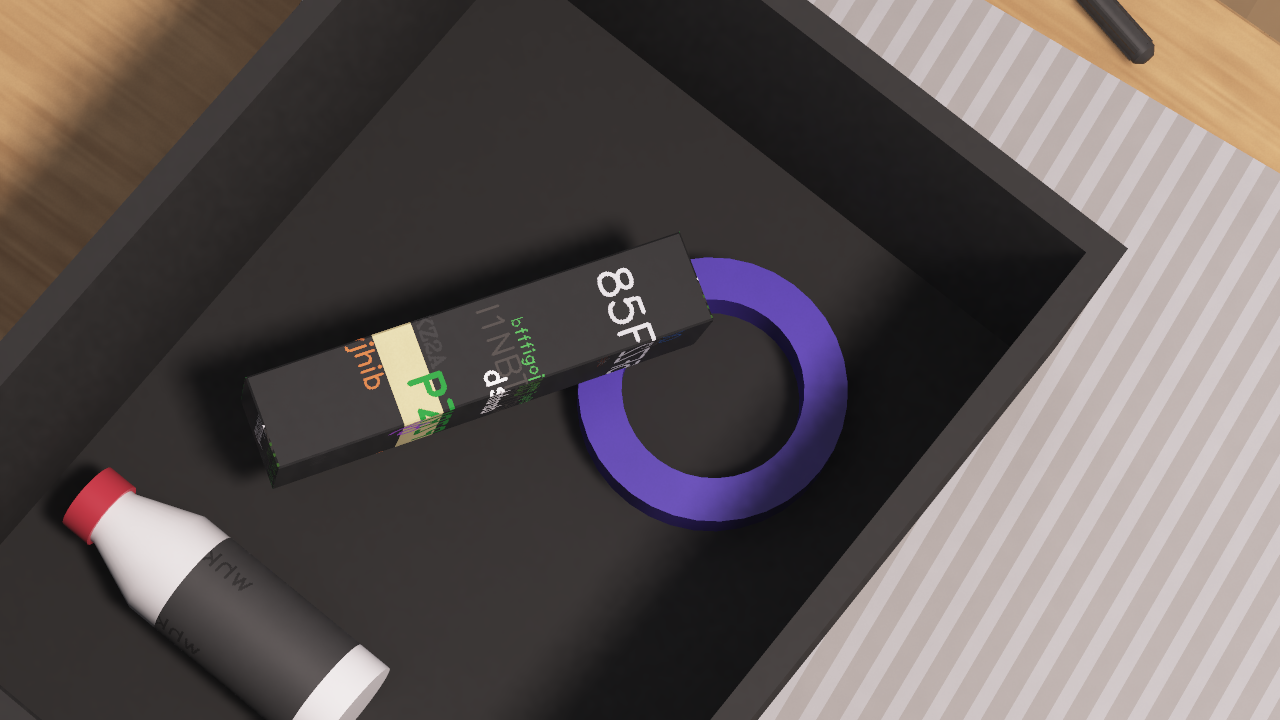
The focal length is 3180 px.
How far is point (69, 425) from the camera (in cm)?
128.0
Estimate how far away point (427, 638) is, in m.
1.31
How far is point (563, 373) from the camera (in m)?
1.27
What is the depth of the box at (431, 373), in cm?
126.9
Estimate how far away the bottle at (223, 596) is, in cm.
127.7
